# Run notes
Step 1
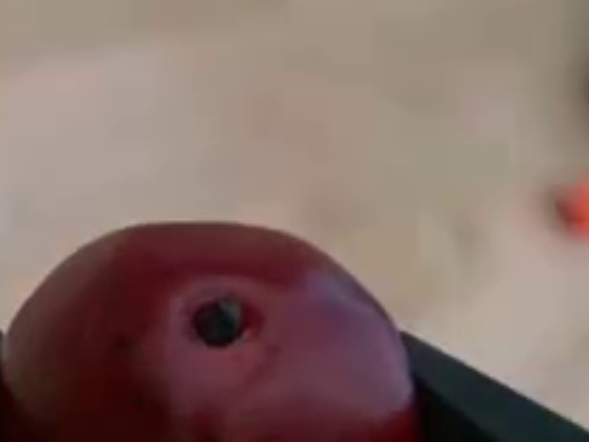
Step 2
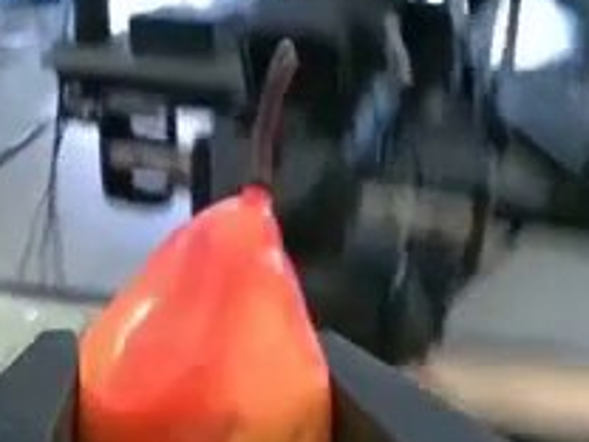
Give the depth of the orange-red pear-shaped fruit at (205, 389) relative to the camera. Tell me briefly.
Around 3.4 inches.
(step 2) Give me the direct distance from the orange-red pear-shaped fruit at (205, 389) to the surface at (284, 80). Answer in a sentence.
The distance is about 13.4 inches.
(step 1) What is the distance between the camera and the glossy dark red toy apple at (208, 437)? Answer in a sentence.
That's 3.2 inches.
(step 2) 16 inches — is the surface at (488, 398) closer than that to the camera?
no
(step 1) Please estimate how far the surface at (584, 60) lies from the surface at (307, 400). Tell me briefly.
Estimated: 17.4 inches.
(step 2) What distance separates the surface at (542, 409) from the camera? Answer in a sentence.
It's 27.7 inches away.
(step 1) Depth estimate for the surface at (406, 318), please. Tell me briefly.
Roughly 15.4 inches from the viewpoint.
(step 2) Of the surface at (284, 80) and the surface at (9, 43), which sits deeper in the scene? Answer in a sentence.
The surface at (9, 43) lies farther out.
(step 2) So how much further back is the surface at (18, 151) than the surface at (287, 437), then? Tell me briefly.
Estimated 139.0 inches.
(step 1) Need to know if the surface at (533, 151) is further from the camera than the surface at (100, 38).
yes
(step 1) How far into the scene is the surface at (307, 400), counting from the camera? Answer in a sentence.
I'd say 3.3 inches.
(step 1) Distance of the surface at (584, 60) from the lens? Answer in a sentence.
It's about 19.4 inches away.
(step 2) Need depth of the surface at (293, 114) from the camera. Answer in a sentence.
The camera is 16.6 inches from the surface at (293, 114).
